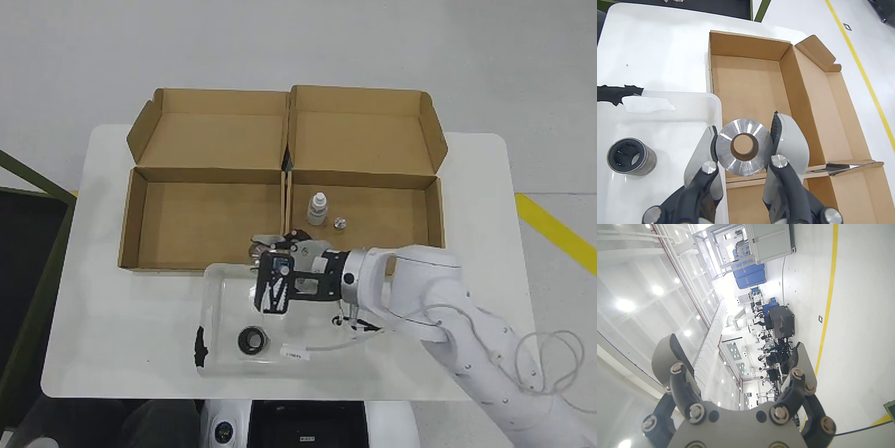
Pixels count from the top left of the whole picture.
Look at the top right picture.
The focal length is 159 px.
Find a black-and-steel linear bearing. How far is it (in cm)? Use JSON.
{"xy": [632, 157], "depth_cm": 25.9}
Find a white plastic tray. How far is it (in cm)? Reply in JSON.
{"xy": [653, 99], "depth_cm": 24.7}
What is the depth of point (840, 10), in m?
2.115
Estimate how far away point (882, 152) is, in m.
1.387
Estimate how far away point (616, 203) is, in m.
0.255
